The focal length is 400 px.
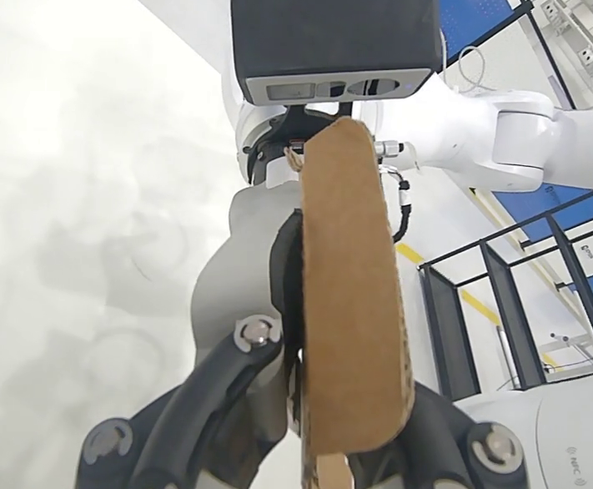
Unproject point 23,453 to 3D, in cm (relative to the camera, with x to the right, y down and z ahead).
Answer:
(-16.4, 12.5, 23.3)

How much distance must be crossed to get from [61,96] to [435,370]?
78.42 inches

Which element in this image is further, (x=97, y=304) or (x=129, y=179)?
(x=129, y=179)

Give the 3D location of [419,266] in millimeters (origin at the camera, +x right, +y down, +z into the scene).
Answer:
(702, 127, 2278)

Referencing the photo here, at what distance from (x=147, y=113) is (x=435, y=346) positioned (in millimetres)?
1932

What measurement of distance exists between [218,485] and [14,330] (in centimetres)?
25.9

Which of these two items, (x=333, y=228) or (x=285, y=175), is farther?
(x=285, y=175)

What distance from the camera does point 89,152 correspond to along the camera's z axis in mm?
354

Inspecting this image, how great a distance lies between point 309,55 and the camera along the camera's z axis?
121mm

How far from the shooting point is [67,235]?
310 millimetres

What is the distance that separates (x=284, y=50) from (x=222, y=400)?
0.100 meters

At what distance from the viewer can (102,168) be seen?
35.6 centimetres

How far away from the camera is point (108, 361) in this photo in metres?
0.294

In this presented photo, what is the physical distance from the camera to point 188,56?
1.718ft

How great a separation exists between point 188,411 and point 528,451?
52.5 centimetres

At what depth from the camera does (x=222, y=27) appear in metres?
1.858

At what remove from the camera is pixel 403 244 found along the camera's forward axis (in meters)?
2.250

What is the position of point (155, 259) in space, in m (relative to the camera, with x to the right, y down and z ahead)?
(-0.127, 0.014, 0.363)

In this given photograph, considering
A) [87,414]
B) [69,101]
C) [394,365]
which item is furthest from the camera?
[69,101]

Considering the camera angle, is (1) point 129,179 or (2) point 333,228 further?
(1) point 129,179

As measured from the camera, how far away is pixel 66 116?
35.0 centimetres

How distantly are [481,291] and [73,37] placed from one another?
114.88 inches

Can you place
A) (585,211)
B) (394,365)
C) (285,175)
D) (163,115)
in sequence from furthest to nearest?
(585,211)
(163,115)
(285,175)
(394,365)
